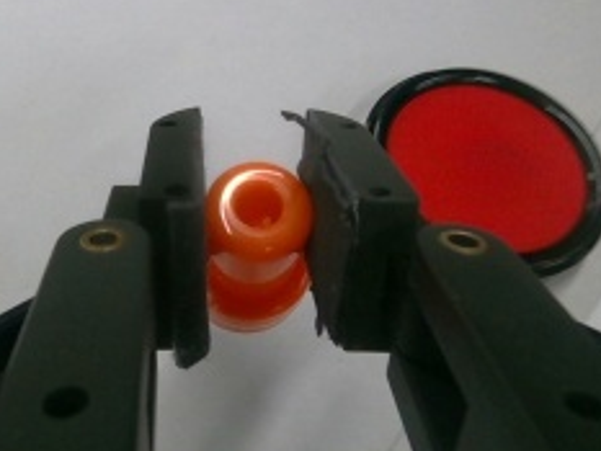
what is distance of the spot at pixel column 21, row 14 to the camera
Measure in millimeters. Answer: 177 millimeters
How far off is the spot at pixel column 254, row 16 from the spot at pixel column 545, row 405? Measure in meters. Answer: 0.167 meters
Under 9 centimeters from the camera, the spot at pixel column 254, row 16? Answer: no
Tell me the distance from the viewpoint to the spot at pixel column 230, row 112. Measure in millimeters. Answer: 173 millimeters
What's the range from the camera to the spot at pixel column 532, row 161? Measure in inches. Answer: 6.6 inches
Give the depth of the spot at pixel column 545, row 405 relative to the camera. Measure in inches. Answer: 2.2 inches
